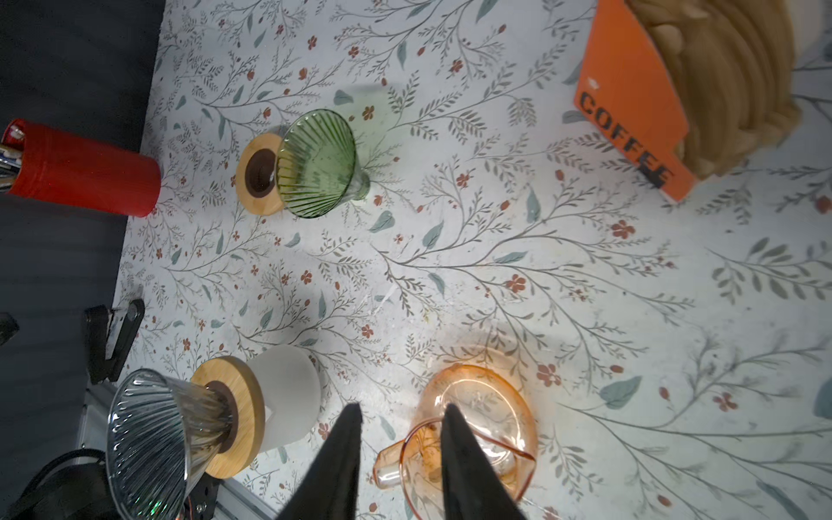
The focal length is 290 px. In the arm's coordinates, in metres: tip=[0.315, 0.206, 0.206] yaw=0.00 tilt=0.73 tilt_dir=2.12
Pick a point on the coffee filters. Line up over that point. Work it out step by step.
Coffee filters: pixel (729, 89)
Going straight down, the gripper lands at: (487, 338)
Offset right in the image ≈ 0.147 m
Offset up in the image ≈ 0.141 m
Image right, in the arm's axes = (cos(yaw), sin(yaw)) = (cos(0.00), sin(0.00)) = (1.000, 0.000)
Image up, in the arm's axes = (-sin(yaw), cos(yaw)) = (0.000, 1.000)
Move = offset right × image right + offset up × image up = 0.147 × (1.000, 0.000) + 0.141 × (0.000, 1.000) = (0.147, 0.141) m
Target = tip + move = (0.315, 0.206) + (0.147, 0.141) = (0.462, 0.347) m
Length of the move = √(0.147² + 0.141²) = 0.204 m
Already lined up (within 0.02 m)? 0.204 ≥ 0.02, so no
